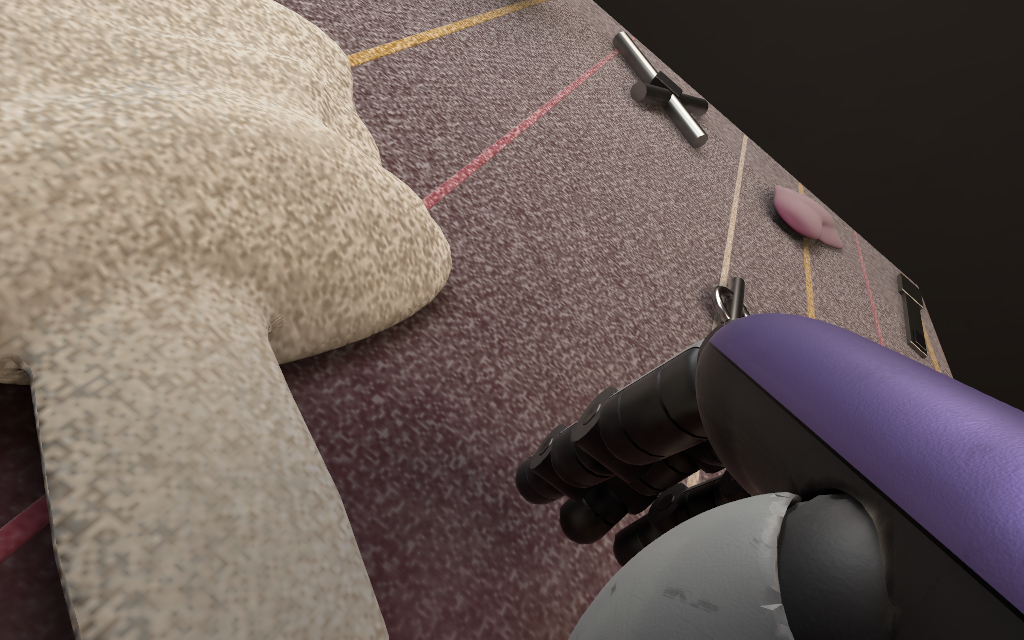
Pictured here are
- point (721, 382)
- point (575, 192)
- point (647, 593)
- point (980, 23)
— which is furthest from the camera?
point (980, 23)

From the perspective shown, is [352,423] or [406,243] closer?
[352,423]

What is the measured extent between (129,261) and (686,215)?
27.35 inches

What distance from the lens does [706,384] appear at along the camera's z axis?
0.620ft

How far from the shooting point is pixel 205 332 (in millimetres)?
303

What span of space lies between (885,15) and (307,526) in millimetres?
2573

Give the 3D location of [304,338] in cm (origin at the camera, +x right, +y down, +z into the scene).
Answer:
(-10.6, 0.9, 36.5)

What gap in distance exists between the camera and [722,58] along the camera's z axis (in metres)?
2.465

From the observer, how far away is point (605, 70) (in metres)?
1.077

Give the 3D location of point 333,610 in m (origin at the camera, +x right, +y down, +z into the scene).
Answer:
(-0.065, 0.105, 0.259)

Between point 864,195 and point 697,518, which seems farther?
point 864,195

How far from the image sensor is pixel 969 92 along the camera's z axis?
7.500 feet

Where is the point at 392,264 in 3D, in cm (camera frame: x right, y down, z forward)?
(-7.1, -3.3, 42.3)

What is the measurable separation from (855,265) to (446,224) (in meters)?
0.911

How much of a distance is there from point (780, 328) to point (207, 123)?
0.292 metres

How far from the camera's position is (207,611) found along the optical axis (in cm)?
23.3

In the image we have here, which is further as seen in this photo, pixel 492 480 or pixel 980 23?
pixel 980 23

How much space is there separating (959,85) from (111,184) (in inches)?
104.00

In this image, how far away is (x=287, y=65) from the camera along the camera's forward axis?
0.449 meters

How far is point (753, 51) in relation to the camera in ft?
7.954

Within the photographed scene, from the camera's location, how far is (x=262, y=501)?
0.268 metres

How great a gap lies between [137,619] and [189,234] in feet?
0.540

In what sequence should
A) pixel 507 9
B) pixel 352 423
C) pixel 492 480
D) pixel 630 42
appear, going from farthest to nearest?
pixel 630 42 → pixel 507 9 → pixel 492 480 → pixel 352 423
